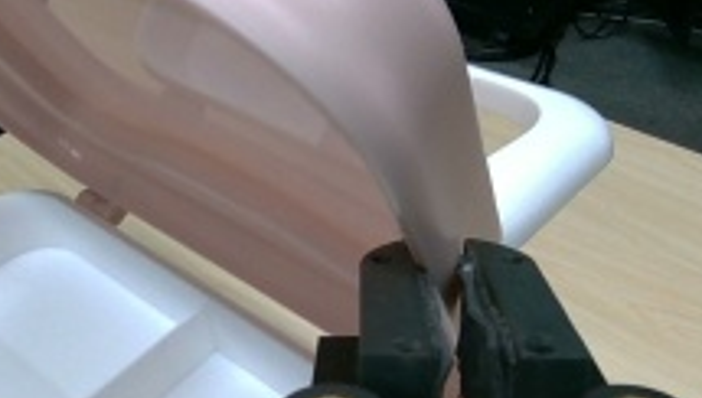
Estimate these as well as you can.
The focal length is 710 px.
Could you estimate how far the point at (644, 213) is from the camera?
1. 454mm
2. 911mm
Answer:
1.
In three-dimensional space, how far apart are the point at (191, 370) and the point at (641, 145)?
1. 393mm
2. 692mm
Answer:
1.
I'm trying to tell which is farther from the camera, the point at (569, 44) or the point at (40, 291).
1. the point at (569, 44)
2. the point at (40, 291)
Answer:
1.
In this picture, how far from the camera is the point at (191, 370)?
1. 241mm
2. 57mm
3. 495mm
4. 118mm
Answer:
1.
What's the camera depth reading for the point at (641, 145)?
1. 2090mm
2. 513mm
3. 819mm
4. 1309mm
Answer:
2.
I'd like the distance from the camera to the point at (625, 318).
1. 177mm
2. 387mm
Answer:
2.
